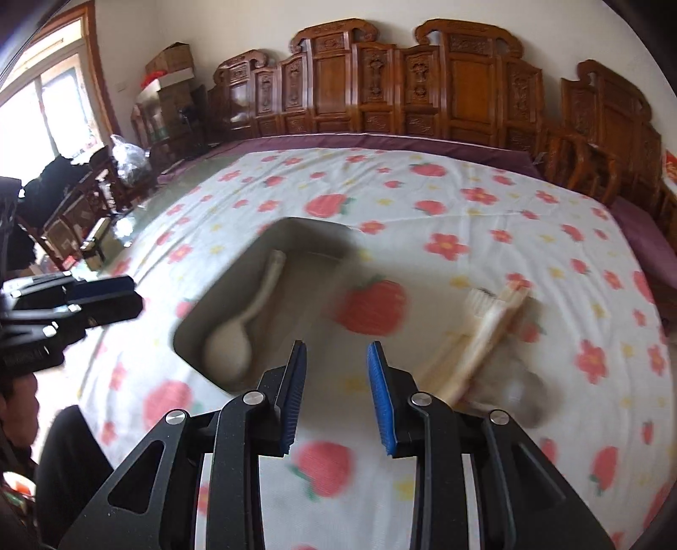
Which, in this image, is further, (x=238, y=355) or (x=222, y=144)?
(x=222, y=144)

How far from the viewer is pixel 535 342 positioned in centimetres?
20.7

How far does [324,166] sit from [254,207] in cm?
20.7

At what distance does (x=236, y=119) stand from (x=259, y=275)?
1701mm

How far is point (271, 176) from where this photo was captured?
564 millimetres

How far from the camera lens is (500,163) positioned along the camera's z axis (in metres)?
0.760

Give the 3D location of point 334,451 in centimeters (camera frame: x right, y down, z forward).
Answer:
(-0.2, 13.1, 17.6)

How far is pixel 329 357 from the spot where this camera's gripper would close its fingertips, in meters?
0.113

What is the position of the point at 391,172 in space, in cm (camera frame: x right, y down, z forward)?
(11.2, -23.4, 49.7)

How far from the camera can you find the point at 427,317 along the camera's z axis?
0.830 ft

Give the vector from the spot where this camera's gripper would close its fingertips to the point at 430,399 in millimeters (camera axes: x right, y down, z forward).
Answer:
(30, 2, -51)

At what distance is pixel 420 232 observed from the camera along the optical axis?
34.7 centimetres

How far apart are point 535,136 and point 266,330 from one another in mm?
1287

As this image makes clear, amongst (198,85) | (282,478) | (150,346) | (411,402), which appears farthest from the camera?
(198,85)

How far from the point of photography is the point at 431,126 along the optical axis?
0.993 meters

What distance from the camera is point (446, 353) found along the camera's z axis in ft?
0.728

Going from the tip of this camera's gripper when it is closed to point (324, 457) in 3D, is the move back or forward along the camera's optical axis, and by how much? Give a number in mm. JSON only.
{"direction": "forward", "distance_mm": 44}

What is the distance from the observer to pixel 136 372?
0.242 m

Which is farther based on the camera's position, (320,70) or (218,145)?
(218,145)

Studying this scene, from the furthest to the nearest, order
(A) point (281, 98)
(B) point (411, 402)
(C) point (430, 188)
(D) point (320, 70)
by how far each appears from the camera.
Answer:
(A) point (281, 98)
(D) point (320, 70)
(C) point (430, 188)
(B) point (411, 402)

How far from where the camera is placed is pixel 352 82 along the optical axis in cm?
102.4

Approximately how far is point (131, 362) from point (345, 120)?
1.356m

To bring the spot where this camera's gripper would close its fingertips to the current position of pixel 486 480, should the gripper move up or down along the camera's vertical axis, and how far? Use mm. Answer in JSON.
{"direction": "down", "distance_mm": 19}

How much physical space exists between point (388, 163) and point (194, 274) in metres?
0.454

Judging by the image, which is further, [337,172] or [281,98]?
[281,98]

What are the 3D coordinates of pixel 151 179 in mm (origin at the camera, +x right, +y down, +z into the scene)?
(-1291, -739, 1362)

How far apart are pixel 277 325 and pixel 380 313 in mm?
108
